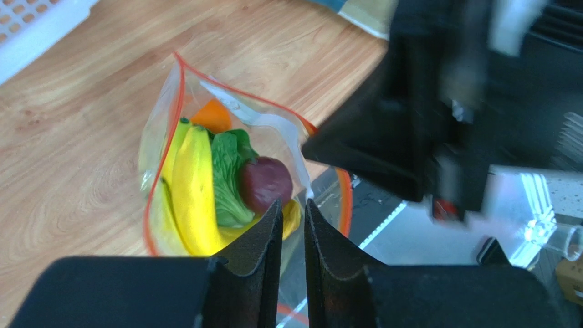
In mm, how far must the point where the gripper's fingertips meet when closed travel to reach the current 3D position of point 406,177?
60

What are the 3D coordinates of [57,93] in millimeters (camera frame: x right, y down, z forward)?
(-258, -80, 317)

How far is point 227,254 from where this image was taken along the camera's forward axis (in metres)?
0.08

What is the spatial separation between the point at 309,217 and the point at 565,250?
876 millimetres

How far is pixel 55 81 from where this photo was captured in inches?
12.40

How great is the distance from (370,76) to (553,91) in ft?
0.23

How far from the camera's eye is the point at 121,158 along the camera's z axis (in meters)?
0.35

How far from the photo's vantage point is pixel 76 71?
1.054ft

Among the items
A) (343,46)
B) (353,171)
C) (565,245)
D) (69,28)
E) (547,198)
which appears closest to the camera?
(353,171)

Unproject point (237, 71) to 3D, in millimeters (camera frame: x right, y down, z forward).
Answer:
(-79, -128, 397)

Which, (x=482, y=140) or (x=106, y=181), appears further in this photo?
(x=106, y=181)

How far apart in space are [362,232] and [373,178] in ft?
1.27

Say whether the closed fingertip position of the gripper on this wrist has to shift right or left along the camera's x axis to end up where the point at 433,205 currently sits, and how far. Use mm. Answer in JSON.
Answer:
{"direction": "right", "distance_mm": 62}

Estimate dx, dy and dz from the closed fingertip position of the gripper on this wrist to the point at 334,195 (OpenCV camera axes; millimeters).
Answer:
(66, 29, 348)

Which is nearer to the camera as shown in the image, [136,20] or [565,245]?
[136,20]

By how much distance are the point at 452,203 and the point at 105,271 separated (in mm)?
124

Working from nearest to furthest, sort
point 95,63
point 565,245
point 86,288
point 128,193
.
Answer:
1. point 86,288
2. point 95,63
3. point 128,193
4. point 565,245

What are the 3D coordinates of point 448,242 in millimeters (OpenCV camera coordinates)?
(337, 166, 646)

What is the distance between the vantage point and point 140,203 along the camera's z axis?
0.37m

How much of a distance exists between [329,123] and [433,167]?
0.211ft

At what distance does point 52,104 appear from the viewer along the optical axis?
0.32 meters

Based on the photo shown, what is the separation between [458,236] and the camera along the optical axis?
659mm

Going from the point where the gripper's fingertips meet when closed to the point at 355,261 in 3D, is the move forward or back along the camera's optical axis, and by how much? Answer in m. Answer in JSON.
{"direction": "back", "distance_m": 0.071}

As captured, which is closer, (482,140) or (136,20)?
(482,140)

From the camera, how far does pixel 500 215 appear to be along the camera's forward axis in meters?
0.72

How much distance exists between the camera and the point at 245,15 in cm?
39.0

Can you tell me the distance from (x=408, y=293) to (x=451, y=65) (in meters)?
0.08
